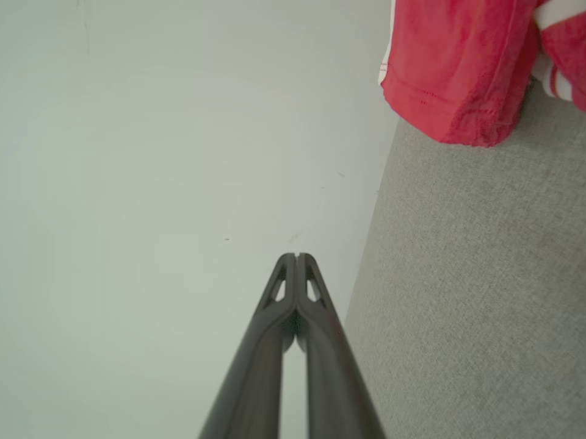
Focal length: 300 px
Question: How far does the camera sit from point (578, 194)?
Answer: 13.2 cm

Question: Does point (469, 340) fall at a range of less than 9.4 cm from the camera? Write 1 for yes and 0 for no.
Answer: 0

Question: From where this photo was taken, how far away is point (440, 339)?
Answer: 22.0 cm

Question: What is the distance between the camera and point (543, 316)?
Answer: 14.1 cm

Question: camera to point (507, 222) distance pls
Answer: 17.1 cm

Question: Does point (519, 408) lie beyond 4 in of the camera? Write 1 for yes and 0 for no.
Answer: 1

